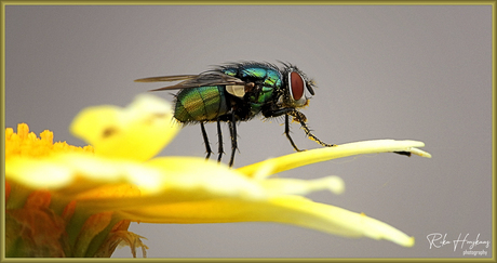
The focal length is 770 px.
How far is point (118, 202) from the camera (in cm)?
3.3
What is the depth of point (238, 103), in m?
0.05
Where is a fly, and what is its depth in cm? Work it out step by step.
Pixel: (241, 99)
Edge pixels: (137, 81), (312, 94)
Apparent size = sqrt((312 - 137)^2 + (94 - 81)^2) = 175 px
Real size: about 1.1 cm
Distance = focal length * real size / apparent size = 770 * 1.1 / 175 = 4.8 cm
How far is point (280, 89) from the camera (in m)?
0.05
